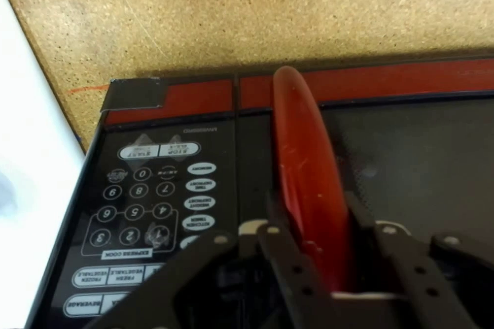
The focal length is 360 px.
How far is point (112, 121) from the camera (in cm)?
25.0
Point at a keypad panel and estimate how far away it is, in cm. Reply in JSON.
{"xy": [143, 198], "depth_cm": 20.6}
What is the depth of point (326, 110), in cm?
25.2
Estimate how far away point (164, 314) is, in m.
0.087
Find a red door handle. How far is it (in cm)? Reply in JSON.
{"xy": [308, 174], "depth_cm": 15.7}
